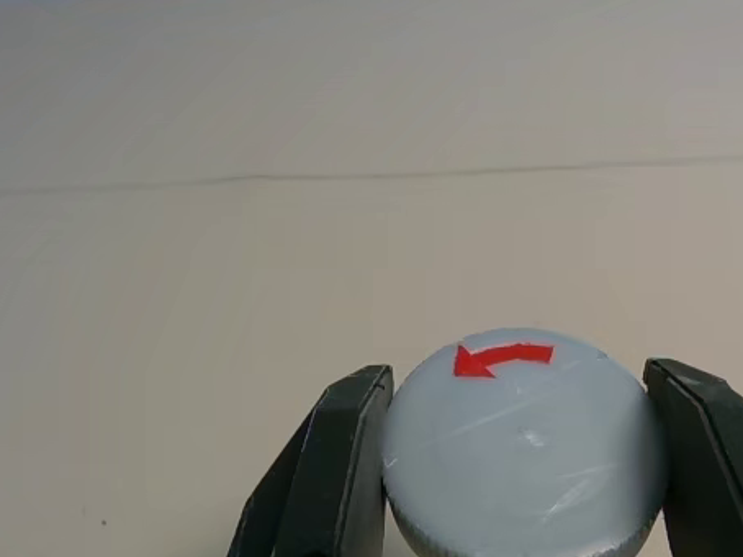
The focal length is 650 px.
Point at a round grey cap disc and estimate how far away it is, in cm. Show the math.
Pixel: (527, 466)
Edges: (385, 464), (665, 464)
Size in pixels = 665 - 385 = 280 px
Actual size ≈ 4.8 cm
Depth = focal length * actual size / size in pixels = 650 * 4.8 / 280 = 11.1 cm
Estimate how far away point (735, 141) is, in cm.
41.4
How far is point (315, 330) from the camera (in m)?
0.30
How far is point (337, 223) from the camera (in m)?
0.38
